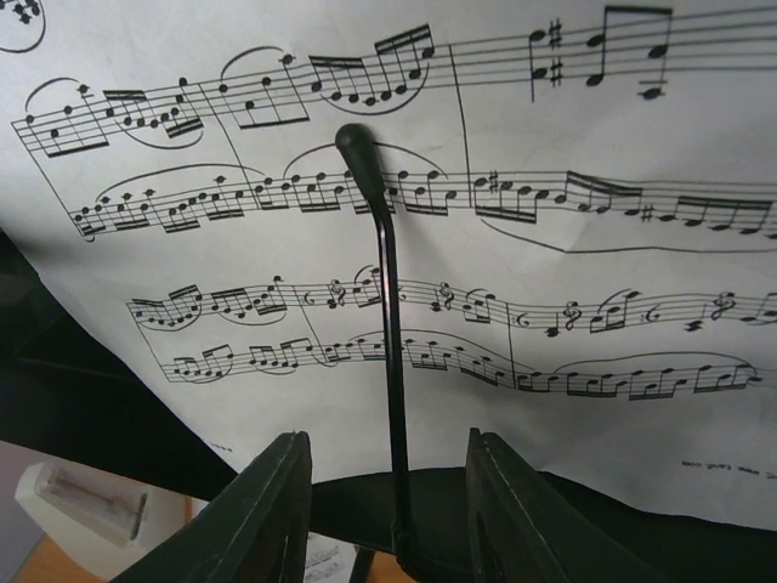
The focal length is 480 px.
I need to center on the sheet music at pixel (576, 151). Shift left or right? From what I can see, right.
